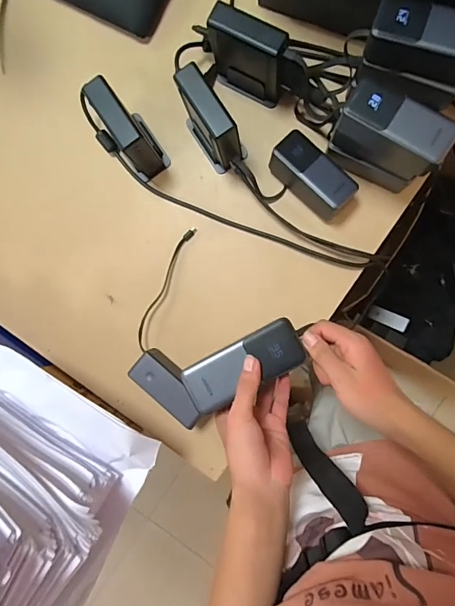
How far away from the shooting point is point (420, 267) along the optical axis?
1.261m

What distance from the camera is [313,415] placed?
0.608 m

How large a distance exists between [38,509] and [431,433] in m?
0.379

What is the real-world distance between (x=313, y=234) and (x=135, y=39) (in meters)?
0.429

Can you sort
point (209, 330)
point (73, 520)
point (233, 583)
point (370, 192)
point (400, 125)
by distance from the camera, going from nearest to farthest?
1. point (233, 583)
2. point (73, 520)
3. point (400, 125)
4. point (370, 192)
5. point (209, 330)

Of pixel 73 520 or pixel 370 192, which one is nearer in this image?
pixel 73 520

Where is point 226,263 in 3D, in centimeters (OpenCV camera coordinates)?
(-0.1, -6.5, 63.6)

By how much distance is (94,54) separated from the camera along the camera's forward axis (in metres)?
0.629

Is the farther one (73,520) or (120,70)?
(120,70)

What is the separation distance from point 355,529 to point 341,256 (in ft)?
1.254

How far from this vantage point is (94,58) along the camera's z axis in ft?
2.063

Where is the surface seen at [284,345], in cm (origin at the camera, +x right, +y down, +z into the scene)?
(6.0, 4.5, 40.1)

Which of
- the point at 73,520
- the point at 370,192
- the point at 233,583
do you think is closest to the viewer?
the point at 233,583

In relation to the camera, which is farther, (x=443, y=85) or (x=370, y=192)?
(x=370, y=192)

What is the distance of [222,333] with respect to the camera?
65.6cm

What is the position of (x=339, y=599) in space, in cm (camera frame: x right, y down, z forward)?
(8.1, 21.4, 27.7)

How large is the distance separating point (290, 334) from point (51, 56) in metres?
0.624

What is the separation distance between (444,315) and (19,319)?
1219 millimetres

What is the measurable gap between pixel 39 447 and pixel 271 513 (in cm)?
28.6

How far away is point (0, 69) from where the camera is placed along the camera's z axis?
0.672m

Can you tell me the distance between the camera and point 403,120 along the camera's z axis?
0.446m

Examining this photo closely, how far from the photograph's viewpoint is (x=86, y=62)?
62.9cm

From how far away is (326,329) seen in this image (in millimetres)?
409
